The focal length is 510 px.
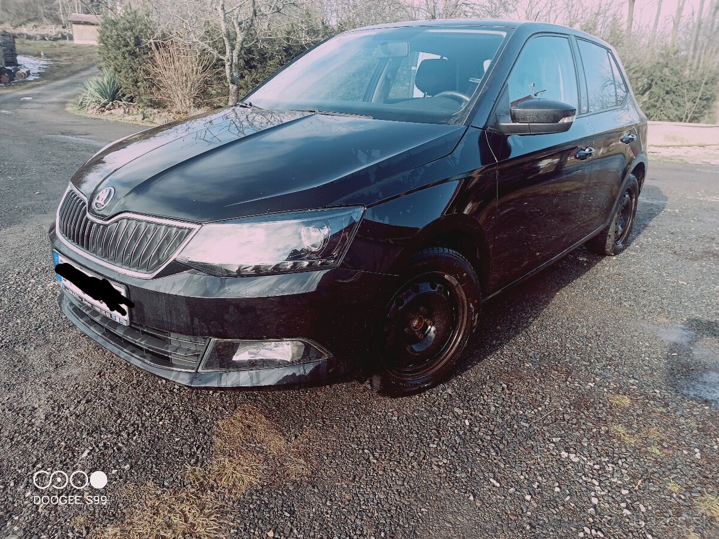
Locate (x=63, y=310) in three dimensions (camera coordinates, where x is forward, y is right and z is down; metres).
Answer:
(2.49, -1.44, 0.20)

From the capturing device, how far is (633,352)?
9.85 feet

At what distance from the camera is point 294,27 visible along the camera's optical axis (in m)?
15.1

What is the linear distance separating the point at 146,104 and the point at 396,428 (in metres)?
14.9

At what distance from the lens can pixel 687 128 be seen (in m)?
15.1

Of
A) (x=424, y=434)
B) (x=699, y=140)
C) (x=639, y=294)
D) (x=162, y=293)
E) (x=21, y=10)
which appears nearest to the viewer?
(x=162, y=293)

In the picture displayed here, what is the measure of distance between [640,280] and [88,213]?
13.0 ft

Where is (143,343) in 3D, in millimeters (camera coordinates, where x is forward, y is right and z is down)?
(2037, -857, 292)

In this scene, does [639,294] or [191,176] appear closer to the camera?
[191,176]

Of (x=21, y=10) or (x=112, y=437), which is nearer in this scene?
(x=112, y=437)

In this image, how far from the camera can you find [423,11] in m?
17.0

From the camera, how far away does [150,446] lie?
2089 millimetres

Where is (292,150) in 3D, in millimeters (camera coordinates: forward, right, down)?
(2211, -290, -512)

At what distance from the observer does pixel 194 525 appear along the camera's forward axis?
174 centimetres

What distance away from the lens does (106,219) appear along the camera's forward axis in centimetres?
208

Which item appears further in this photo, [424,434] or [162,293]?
[424,434]

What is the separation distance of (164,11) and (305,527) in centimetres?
1594

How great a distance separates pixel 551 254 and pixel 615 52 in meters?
2.38

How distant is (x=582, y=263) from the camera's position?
4485 millimetres

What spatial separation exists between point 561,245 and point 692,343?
968 mm

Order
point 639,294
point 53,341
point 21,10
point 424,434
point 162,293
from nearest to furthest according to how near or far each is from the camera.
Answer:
1. point 162,293
2. point 424,434
3. point 53,341
4. point 639,294
5. point 21,10

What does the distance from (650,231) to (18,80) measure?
2733cm

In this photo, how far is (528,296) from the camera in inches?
147
